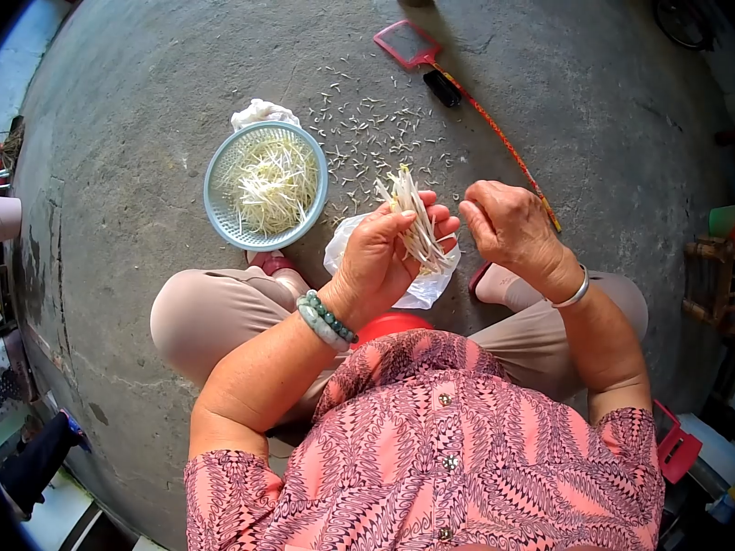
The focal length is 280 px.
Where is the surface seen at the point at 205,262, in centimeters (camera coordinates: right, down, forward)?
(-45.9, -3.3, 70.5)

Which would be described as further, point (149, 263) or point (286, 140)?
point (149, 263)

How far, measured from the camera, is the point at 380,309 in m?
0.276

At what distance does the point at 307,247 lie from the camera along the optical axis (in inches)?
27.19

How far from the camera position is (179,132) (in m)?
0.651

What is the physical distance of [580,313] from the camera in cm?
22.4

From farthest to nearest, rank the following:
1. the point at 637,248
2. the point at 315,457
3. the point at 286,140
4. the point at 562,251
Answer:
1. the point at 637,248
2. the point at 286,140
3. the point at 562,251
4. the point at 315,457

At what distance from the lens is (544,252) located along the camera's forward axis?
0.226m

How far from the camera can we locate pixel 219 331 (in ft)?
0.857

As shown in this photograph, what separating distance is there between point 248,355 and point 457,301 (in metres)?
0.579

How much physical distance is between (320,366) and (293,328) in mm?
46

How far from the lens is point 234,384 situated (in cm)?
23.2

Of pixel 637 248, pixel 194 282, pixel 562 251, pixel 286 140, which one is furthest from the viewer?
pixel 637 248

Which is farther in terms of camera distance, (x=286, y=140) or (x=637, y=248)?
(x=637, y=248)

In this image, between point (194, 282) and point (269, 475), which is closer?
point (269, 475)

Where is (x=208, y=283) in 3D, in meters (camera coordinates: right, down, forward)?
(-0.176, 0.009, 0.277)

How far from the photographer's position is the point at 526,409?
0.687 ft

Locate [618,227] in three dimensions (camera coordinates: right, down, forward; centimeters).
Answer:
(88.8, -16.6, 68.9)

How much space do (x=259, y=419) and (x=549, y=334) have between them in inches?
14.87

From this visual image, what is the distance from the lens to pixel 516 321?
0.392m

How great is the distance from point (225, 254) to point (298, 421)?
0.526 m

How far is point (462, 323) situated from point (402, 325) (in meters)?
0.170

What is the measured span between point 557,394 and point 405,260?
1.077 ft
